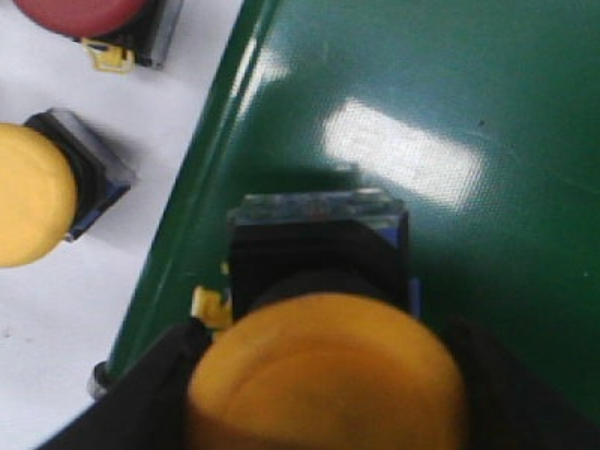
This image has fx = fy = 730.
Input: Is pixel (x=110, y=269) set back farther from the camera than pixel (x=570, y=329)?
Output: Yep.
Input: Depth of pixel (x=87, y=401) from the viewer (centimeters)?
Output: I'd say 27.8 cm.
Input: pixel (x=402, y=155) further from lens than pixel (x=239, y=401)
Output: Yep.
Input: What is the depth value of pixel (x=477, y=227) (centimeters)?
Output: Roughly 19.8 cm from the viewpoint.
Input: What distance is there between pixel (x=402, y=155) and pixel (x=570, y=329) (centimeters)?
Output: Roughly 6.7 cm.
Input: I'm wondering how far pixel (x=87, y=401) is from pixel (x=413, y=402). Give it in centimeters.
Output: approx 20.8 cm
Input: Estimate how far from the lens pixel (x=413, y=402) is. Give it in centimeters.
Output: Pixel (x=413, y=402) sits about 9.8 cm away.
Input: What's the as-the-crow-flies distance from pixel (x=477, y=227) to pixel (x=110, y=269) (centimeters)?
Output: Approximately 13.8 cm.
